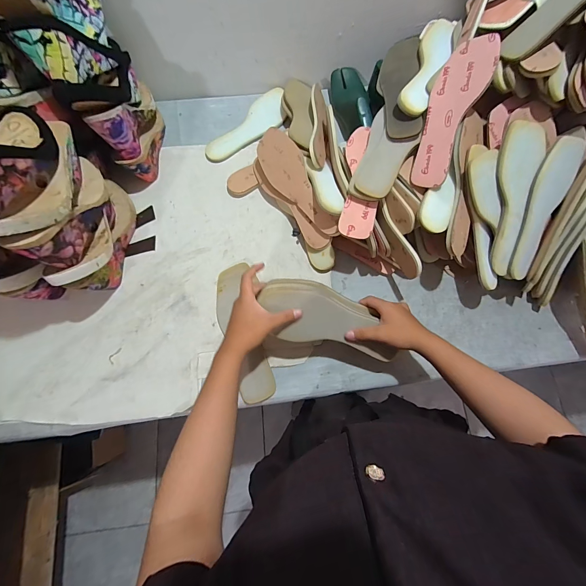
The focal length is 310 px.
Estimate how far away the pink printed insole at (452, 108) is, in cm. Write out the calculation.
Endpoints: (487, 34), (415, 186)
Physical size ~ 27.3 cm
Size in the image = sqrt((487 - 415)**2 + (186 - 34)**2) = 168 px
Depth = focal length * physical size / size in the image = 310 * 27.3 / 168 = 50.4 cm
